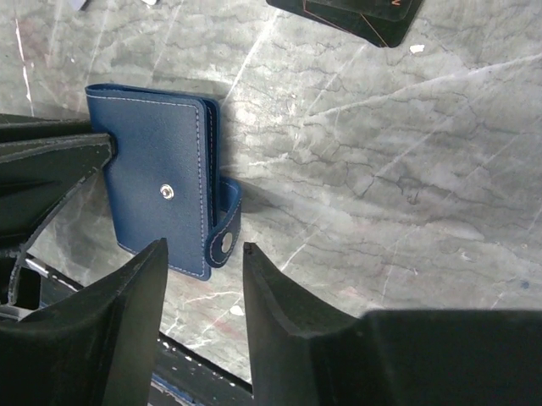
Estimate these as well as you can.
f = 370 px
### Would you disagree or agree with calling it a mistake to say the black card @ x=381, y=31 is left of the gripper from the camera's view?
agree

### With one ping from a sonar on the camera, would it pick up the echo off the black card @ x=381, y=31 before the one off the wallet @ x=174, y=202?
yes

### Which side of the wallet, right or left from the camera's view, is nearer to the black card @ x=381, y=31 for a hand to reach in?
right

### In top-left-origin pixel coordinates, is the y of the black card @ x=381, y=31 minus the y of the wallet negative or positive?
negative

### A graduated filter darkens the photo progressively toward its bottom edge. Which of the wallet or the black card @ x=381, y=31 gets darkened more?
the wallet

